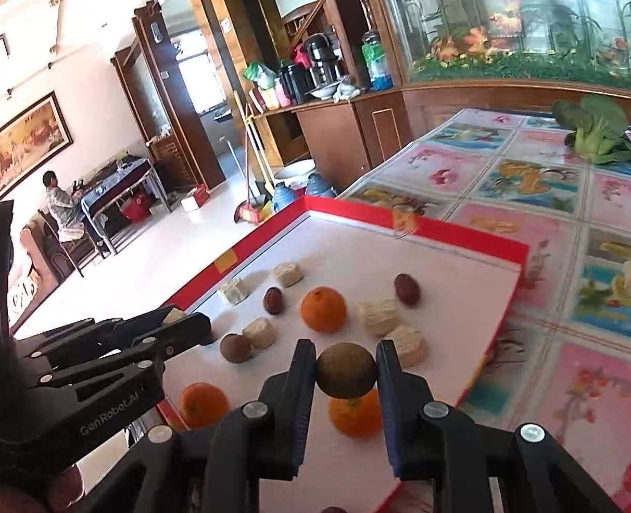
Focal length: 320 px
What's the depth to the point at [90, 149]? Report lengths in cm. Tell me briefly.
About 347.6 centimeters.

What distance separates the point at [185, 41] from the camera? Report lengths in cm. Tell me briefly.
Maybe 352.0 centimeters.

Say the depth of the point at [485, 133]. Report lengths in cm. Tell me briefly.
The camera is 48.9 centimeters from the point at [485, 133].

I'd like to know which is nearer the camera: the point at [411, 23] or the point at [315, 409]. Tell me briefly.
It looks like the point at [315, 409] is nearer.

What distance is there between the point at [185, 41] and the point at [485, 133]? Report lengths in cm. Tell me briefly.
About 467.5 centimeters, straight-line.

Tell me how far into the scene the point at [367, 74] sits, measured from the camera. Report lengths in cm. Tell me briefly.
139.1 centimeters from the camera.

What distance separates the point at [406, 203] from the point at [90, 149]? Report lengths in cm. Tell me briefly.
I get 472.4 centimeters.

